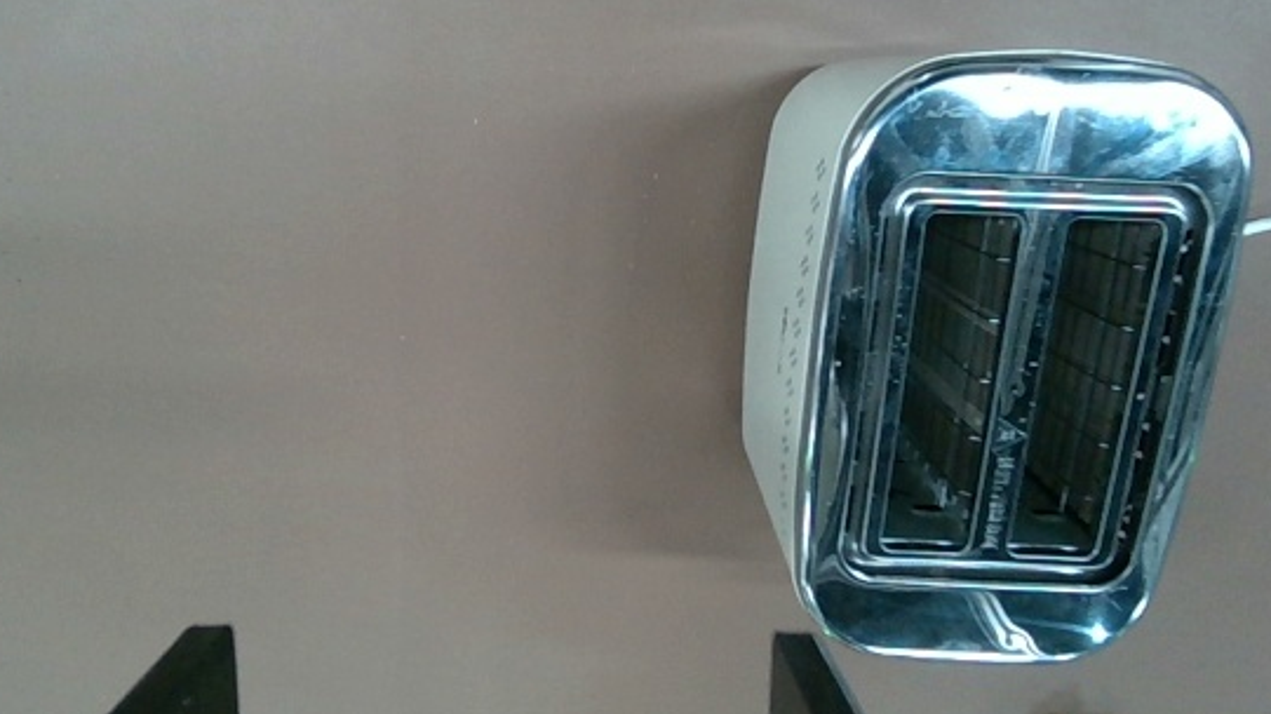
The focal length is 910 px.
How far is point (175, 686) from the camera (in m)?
0.128
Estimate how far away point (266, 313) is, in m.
0.535
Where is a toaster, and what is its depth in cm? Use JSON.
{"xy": [1013, 365], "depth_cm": 35.0}
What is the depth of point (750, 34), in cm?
48.7
